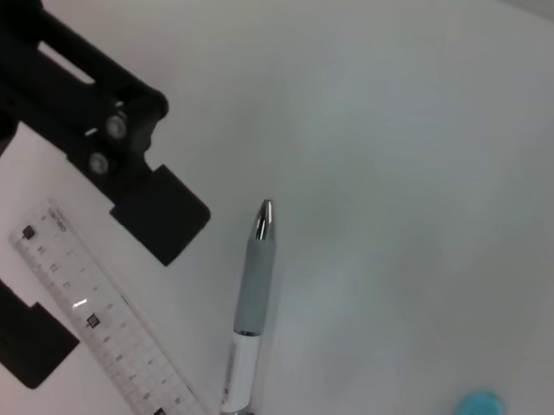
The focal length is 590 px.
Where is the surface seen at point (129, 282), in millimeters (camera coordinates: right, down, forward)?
(-66, 34, 261)

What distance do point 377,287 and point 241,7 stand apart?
0.129 meters

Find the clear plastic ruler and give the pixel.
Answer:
(109, 326)

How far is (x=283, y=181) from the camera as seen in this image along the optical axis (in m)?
0.248

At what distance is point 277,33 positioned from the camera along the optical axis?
0.803 feet

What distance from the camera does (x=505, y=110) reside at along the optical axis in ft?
0.762

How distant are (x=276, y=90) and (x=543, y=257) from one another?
0.124 m

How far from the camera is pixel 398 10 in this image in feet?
0.776

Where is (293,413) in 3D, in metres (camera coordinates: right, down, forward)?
(0.007, 0.088, 0.253)

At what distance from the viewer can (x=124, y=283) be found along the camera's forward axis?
26.1cm

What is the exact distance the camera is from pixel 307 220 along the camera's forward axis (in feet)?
0.811

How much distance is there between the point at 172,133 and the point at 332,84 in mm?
71

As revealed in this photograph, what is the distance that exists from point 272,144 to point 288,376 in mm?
99

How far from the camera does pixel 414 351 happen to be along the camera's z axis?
24.3cm

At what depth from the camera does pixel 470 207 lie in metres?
0.236
